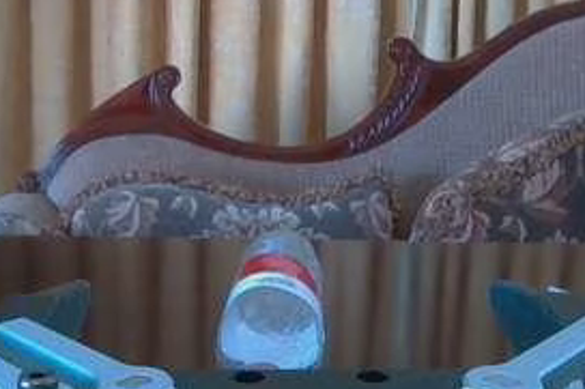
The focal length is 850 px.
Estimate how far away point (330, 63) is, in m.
2.554
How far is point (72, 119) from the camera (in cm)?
252.6
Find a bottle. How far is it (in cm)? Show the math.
Position in the image: (272, 327)
Opposite edges: (226, 299), (319, 299)
Size in pixels = 319 - 226 = 93 px
True size ≈ 6.1 cm
Distance from the camera = focal length × true size / size in pixels = 850 × 6.1 / 93 = 55.8 cm
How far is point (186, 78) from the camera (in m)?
2.512
